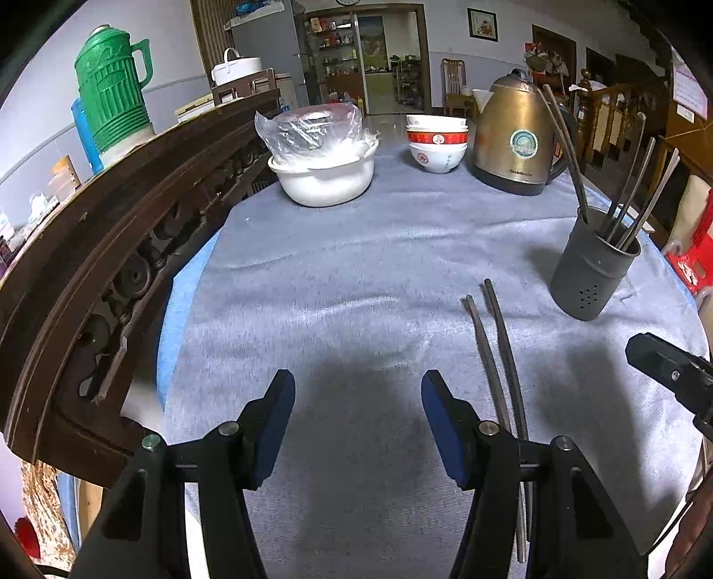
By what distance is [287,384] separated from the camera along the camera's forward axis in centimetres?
10.9

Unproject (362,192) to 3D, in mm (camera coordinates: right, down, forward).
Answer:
(11, -193, 439)

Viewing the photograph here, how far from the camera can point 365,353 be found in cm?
24.0

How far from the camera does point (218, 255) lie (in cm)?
36.5

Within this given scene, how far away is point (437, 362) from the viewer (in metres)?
0.23

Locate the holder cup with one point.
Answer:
(592, 271)

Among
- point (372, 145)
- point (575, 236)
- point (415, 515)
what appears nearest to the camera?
point (415, 515)

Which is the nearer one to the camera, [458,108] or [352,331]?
[352,331]

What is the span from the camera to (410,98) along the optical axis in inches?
146.73

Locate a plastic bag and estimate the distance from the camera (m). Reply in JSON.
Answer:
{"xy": [313, 133], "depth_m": 0.322}

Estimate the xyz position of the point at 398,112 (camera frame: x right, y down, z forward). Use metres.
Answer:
(0.718, -3.249, 3.723)

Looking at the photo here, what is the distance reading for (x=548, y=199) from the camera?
1.293 feet

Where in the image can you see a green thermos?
(113, 98)

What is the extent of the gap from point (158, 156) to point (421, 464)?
488 mm

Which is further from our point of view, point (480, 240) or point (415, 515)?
point (480, 240)

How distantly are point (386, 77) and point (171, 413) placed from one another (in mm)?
5298

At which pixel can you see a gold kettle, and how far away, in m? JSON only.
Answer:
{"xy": [512, 142], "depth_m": 0.342}

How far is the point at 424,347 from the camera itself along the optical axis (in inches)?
9.31

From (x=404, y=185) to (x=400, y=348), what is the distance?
0.33 meters

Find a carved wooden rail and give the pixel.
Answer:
(111, 249)

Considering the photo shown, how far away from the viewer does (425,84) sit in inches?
125.98

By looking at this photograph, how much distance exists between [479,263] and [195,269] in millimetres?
383
